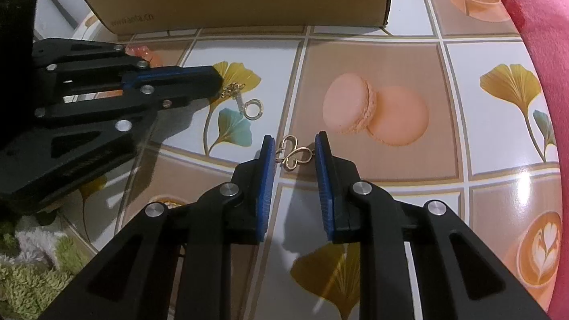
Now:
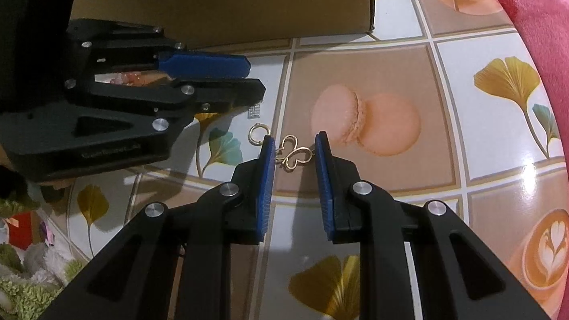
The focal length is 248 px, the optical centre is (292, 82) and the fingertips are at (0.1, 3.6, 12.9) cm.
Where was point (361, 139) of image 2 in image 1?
[370, 128]
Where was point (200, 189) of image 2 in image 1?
[207, 168]
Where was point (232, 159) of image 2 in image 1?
[240, 139]
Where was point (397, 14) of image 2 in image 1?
[410, 12]
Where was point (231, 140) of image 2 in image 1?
[241, 120]
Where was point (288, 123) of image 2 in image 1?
[299, 108]
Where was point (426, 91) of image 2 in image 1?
[435, 88]
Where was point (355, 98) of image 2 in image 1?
[366, 88]
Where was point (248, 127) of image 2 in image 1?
[258, 108]
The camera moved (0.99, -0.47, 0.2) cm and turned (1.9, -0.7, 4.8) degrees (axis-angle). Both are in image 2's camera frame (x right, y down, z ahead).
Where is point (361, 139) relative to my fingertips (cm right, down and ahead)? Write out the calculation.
Match in image 1: (370, 128)
Lens distortion: too large to triangulate
Depth ≈ 12.4 cm
Right of the camera ≈ 3.6 cm
Down from the camera ≈ 3.0 cm
Offset = (right, down, depth) - fingertips = (3.6, 3.0, 12.4) - (0.1, 3.6, 12.9) = (3.5, -0.6, -0.5) cm
Between the fingers? maybe
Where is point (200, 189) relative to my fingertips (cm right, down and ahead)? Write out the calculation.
Match in image 1: (207, 168)
Lens distortion: too large to triangulate
Depth ≈ 12.8 cm
Right of the camera ≈ -5.3 cm
Down from the camera ≈ 6.2 cm
Offset = (right, down, depth) - fingertips = (-5.3, 6.2, 12.8) - (0.1, 3.6, 12.9) = (-5.4, 2.6, -0.1) cm
Between the fingers? no
